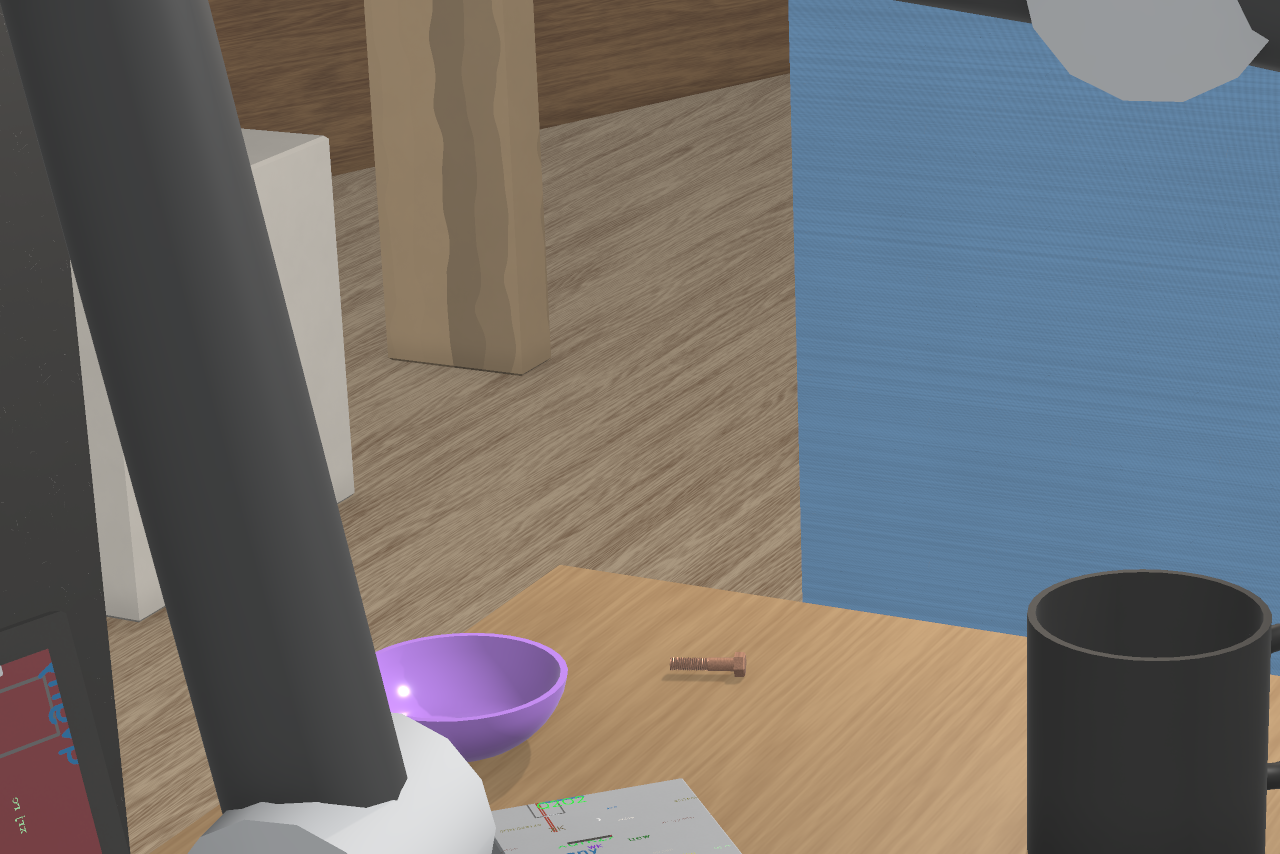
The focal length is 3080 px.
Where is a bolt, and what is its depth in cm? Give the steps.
Pixel: (712, 664)
Edge pixels: (670, 664), (745, 664)
Span in pixels = 745 - 670 = 75 px
Physical span ≈ 3.3 cm
Distance = focal length × physical span / span in pixels = 3080 × 3.3 / 75 = 135.5 cm
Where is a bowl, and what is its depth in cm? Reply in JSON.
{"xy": [474, 688], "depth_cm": 129.8}
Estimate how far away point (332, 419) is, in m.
3.438
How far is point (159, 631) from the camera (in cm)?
313.6
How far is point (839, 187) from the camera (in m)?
1.661
